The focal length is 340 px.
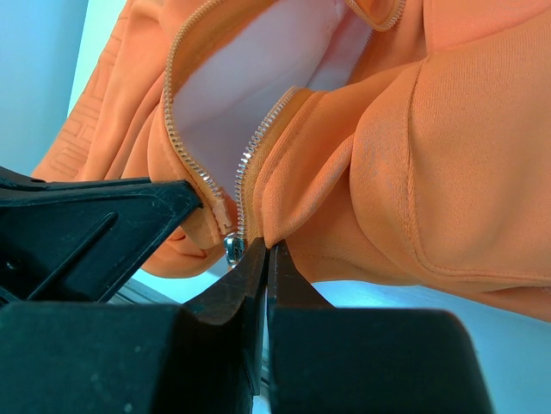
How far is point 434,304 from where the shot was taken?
216mm

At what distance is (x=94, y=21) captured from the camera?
532 millimetres

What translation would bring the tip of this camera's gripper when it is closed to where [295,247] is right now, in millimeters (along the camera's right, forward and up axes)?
(12, 9, -1)

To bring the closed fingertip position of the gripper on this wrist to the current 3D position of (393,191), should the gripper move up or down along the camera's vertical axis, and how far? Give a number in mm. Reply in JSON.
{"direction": "up", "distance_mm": 24}

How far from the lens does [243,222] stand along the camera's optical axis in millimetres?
146

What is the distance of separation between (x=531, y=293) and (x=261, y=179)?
0.154 m

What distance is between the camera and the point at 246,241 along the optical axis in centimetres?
14.7

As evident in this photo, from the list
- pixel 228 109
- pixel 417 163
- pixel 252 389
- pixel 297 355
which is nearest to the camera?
pixel 297 355

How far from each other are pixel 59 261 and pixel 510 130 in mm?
194

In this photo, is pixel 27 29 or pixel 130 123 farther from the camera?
pixel 27 29

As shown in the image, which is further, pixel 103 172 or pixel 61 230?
pixel 103 172

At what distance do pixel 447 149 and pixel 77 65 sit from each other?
658 millimetres

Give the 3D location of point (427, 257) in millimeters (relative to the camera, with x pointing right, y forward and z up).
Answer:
(59, 137, -21)

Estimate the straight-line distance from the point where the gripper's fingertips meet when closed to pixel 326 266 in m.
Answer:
0.035

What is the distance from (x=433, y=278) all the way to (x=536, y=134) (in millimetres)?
68

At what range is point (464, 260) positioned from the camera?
136 mm

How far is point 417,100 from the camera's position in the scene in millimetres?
135

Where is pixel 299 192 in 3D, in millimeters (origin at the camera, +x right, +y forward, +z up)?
(7, 142, 5)

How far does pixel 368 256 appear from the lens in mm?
155

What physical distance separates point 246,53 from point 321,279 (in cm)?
12.2

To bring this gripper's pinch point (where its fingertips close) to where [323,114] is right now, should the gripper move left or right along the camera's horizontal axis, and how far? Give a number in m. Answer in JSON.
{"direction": "right", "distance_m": 0.024}

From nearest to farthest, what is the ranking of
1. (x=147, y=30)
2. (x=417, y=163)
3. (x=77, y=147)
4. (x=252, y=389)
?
(x=252, y=389)
(x=417, y=163)
(x=147, y=30)
(x=77, y=147)

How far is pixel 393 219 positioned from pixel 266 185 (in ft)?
0.172

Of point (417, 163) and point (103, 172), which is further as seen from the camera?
point (103, 172)

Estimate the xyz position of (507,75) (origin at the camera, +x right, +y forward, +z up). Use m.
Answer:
(0.087, 0.129, 0.050)

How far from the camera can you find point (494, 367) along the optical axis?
0.636 feet

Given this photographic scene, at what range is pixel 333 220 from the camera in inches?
6.07
